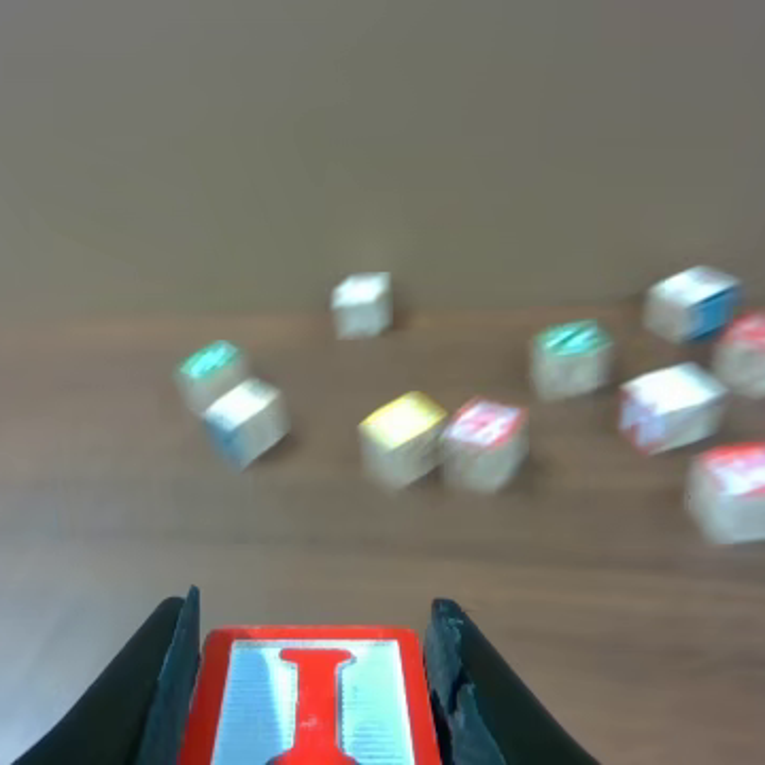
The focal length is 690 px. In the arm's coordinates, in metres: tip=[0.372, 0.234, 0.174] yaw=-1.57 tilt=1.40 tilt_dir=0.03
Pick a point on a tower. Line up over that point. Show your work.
Tower: pixel (309, 700)
Where the gripper would land: (317, 634)
Offset right in the image ≈ 0.000 m
Offset up in the image ≈ -0.013 m
Image right, in the arm's axes = (cos(yaw), sin(yaw)) = (cos(-1.57), sin(-1.57)) = (0.001, -1.000)
Image up, in the arm's axes = (-sin(yaw), cos(yaw)) = (1.000, 0.001)
Move = offset right × image right + offset up × image up = 0.000 × (0.001, -1.000) + (-0.013) × (1.000, 0.001) = (-0.013, 0.000) m
Goal = tip + move = (0.372, 0.234) + (-0.013, 0.000) = (0.359, 0.234) m
Distance to move = √((-0.013)² + 0.000²) = 0.013 m
Lined up to begin with (within 0.02 m)? 0.013 < 0.02, so yes
